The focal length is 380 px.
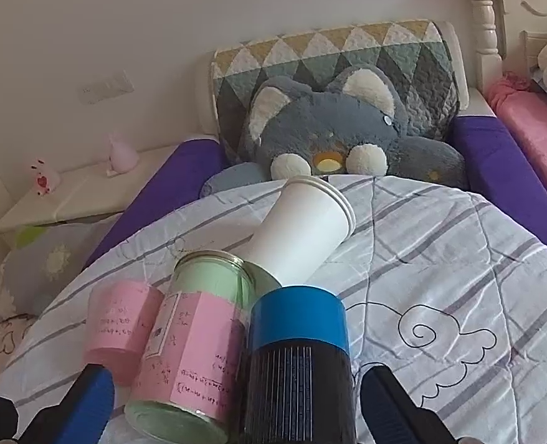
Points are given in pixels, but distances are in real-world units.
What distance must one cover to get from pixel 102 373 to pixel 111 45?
4.641 ft

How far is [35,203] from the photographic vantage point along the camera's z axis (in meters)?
1.416

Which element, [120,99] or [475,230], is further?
[120,99]

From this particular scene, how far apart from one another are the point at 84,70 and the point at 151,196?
817 mm

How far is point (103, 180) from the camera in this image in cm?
135.1

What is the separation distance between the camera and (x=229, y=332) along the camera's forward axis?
0.792 feet

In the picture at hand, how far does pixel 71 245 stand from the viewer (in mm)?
1062

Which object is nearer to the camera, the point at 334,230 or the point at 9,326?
the point at 334,230

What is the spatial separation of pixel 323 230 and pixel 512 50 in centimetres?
104.7

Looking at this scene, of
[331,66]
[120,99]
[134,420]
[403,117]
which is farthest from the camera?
[120,99]

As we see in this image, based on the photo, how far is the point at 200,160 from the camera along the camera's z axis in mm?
1000

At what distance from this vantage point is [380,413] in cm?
9.5

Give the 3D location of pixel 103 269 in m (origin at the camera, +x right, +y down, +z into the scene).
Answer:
(-0.197, 0.053, 0.415)

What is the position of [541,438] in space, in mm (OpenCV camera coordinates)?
(167, 121, 163)

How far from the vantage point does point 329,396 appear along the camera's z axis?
180 millimetres

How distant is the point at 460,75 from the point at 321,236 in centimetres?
83.2

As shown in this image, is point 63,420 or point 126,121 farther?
point 126,121

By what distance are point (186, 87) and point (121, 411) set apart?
3.960ft

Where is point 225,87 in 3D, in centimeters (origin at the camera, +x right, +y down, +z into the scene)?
(-12.8, -38.7, 105.1)

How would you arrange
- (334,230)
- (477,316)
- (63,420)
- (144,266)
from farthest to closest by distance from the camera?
1. (144,266)
2. (334,230)
3. (477,316)
4. (63,420)

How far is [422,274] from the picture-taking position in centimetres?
30.0

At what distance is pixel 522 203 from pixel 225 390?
0.585 metres

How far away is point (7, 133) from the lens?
153.4 cm
